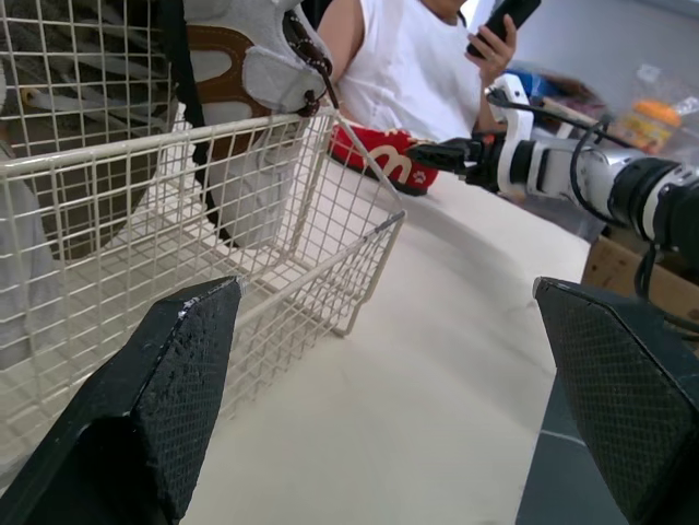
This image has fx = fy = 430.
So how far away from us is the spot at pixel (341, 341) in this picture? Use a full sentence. Relative to the camera, the spot at pixel (341, 341) sits at a depth of 0.315 m.
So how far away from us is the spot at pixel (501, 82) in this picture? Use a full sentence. Relative to the camera, the spot at pixel (501, 82) sits at a depth of 0.450 m.
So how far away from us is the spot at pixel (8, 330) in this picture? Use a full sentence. Relative to the camera, the spot at pixel (8, 330) sits at a depth of 0.150 m.
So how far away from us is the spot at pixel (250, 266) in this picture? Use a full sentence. Relative to the camera, the spot at pixel (250, 266) sits at a depth of 0.339 m.
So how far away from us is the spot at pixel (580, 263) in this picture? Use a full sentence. Relative to the camera, the spot at pixel (580, 263) sits at a depth of 0.570 m.
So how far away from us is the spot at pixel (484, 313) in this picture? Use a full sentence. Relative to the camera, the spot at pixel (484, 313) sits at a depth of 0.401 m.
